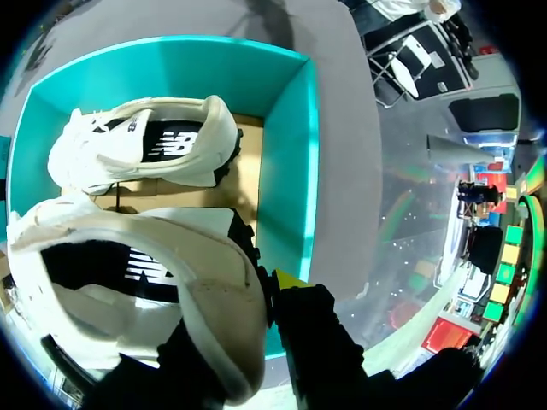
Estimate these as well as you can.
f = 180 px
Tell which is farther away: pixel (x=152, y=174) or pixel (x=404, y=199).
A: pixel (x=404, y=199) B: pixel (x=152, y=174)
A
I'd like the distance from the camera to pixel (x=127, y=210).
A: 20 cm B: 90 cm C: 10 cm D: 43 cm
A
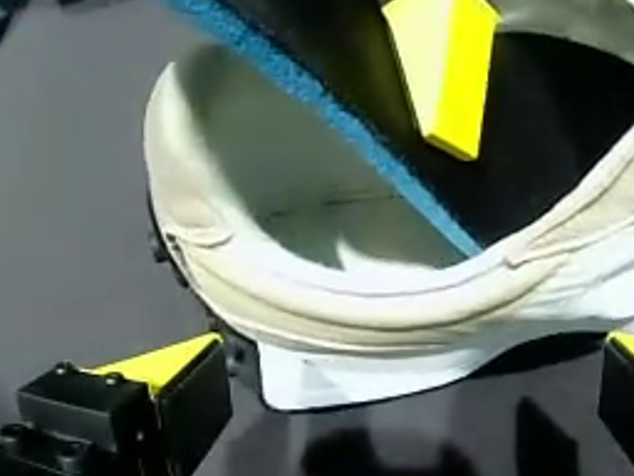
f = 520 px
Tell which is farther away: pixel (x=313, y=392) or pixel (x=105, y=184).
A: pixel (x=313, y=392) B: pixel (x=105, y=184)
B
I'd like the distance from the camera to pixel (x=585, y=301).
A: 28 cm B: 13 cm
B
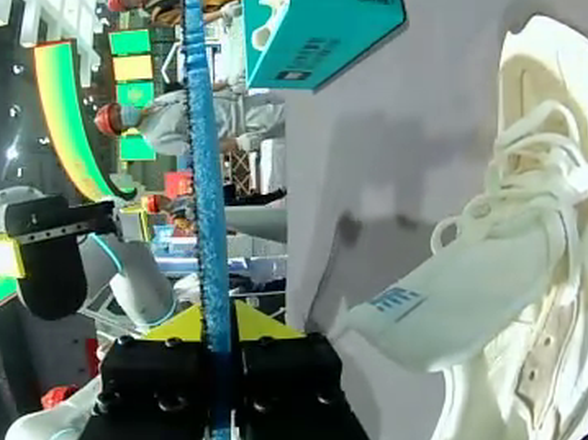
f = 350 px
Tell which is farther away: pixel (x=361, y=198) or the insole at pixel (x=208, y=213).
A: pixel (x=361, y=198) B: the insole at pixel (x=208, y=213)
A
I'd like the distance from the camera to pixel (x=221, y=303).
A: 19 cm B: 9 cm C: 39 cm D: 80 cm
B
